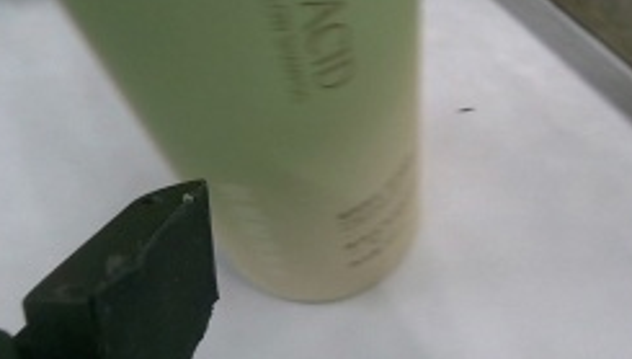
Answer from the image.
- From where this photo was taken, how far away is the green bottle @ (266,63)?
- 4.2 inches.
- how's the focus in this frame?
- Soft and blurry
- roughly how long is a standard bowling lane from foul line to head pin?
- It's 60 feet, or about 18.3 metres.
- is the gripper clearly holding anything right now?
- No, nothing is clearly held; the dark finger just appears next to the bottle.
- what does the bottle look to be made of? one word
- Plastic
